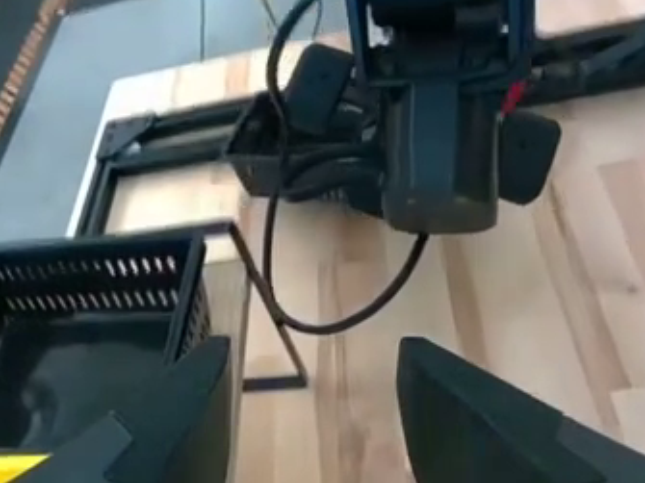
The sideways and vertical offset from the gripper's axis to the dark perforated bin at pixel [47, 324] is 13.1 cm left and 10.2 cm down.
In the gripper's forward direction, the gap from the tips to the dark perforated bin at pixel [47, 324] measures 22.1 cm.
